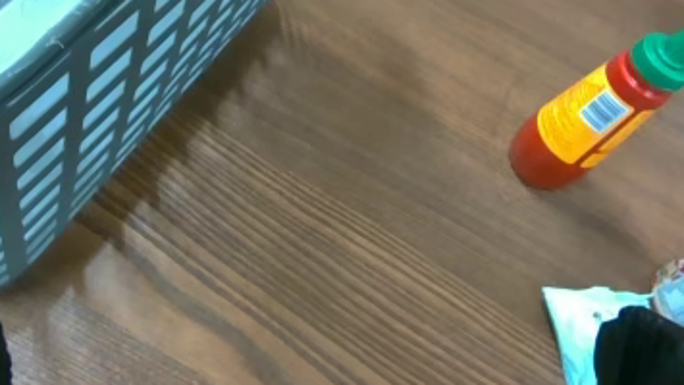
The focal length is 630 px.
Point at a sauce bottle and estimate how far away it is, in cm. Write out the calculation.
Location: (590, 118)
Opposite edges: (592, 72), (636, 127)
Apparent size = sqrt((636 - 592)^2 + (127 - 72)^2) = 70 px
Physical size: about 4.9 cm
Depth = focal length * physical size / apparent size = 630 * 4.9 / 70 = 44.1 cm
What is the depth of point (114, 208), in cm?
41.0
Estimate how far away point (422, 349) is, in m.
0.417
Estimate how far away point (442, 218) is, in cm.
47.7
